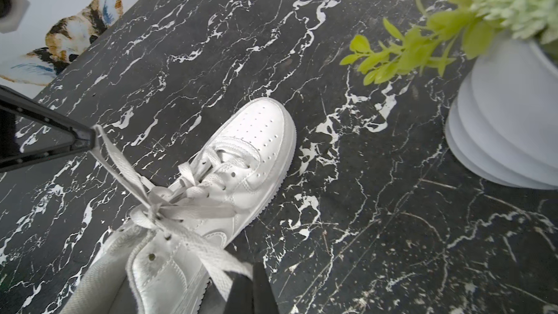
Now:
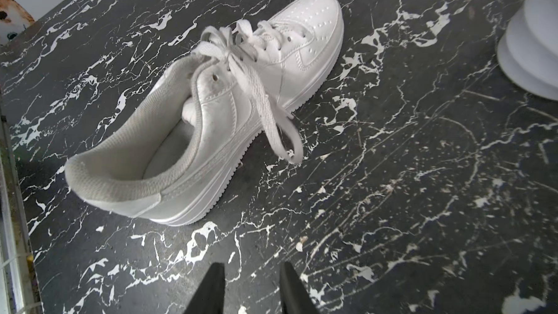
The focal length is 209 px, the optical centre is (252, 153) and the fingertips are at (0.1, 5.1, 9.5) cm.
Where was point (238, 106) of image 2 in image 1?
[185, 267]
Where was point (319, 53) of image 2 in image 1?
[269, 171]
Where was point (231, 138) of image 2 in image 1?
[184, 295]
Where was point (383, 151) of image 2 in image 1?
[351, 256]
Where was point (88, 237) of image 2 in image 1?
out of view
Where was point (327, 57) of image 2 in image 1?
[281, 164]
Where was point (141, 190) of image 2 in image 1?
out of view
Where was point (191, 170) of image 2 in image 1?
out of view
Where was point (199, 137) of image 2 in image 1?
out of view
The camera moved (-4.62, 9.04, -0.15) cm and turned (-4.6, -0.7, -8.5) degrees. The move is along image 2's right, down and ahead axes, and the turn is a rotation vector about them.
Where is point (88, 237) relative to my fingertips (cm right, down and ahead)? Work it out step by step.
Same point in image 1: out of view, so can't triangulate
Estimated depth ~ 24.1 cm
Right of the camera ~ -18.8 cm
Down from the camera ~ 9.1 cm
Offset = (right, down, depth) - fingertips = (-18.8, 9.1, 24.1) - (0.1, 5.1, 9.5) = (-18.9, 4.0, 14.6) cm
Between the fingers? no
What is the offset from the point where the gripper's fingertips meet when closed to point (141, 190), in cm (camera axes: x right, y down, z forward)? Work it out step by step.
Same point in image 1: out of view, so can't triangulate
Estimated depth ~ 13.6 cm
Right of the camera = (x - centre x) * depth / focal length = (141 - 252) * 13.6 / 209 = -7.2 cm
Down from the camera = (y - centre y) * depth / focal length = (190 - 153) * 13.6 / 209 = 2.4 cm
Offset = (right, down, depth) - fingertips = (-7.2, 2.4, 13.6) - (0.1, 5.1, 9.5) = (-7.3, -2.7, 4.1) cm
Between the fingers? no
